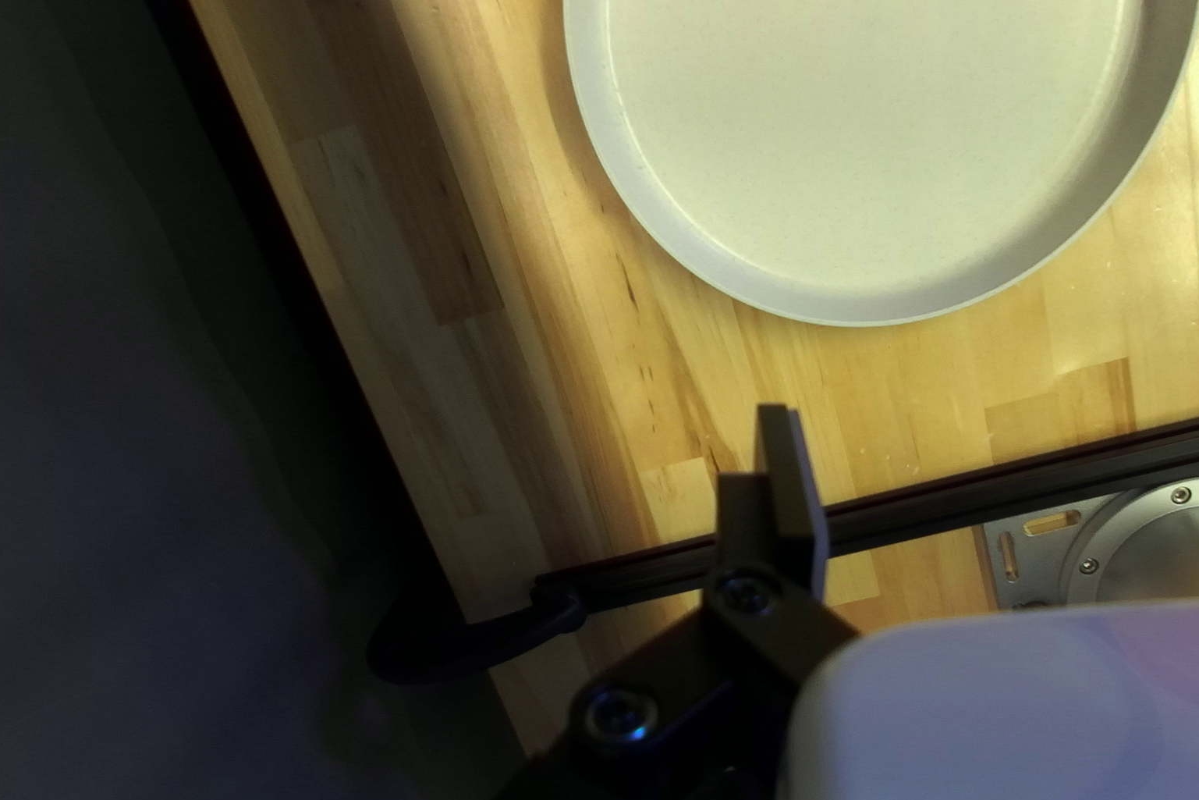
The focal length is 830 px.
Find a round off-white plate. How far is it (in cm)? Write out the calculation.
Pixel: (865, 151)
Endpoints: (602, 162), (1136, 162)
Apparent span = 1136 - 602 = 534 px
True span ≈ 22.4 cm
Distance = focal length · true span / apparent span = 830 · 22.4 / 534 = 34.8 cm
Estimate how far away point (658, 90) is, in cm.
35.4
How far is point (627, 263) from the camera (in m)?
0.386
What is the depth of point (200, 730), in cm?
38.0
